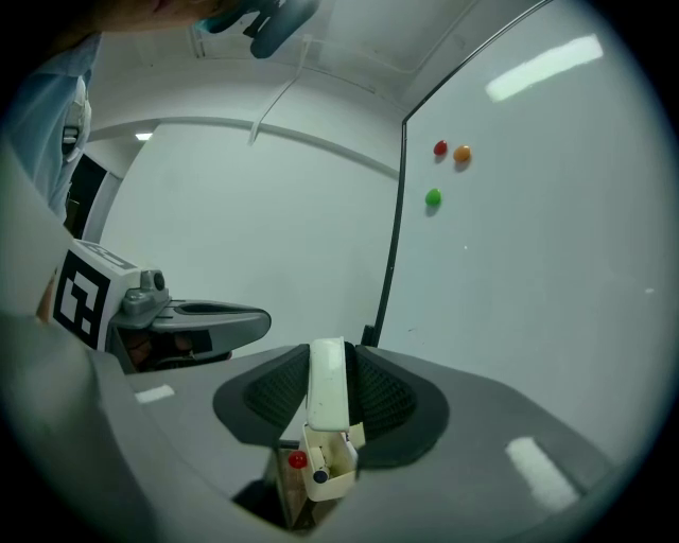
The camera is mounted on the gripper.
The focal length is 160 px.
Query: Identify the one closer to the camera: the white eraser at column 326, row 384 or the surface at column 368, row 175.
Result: the white eraser at column 326, row 384
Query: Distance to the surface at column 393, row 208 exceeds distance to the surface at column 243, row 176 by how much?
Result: around 0.255 m
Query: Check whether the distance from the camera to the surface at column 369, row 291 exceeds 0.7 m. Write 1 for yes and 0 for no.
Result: 1
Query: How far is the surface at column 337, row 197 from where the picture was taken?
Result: around 0.955 m
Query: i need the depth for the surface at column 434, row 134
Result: around 0.229 m
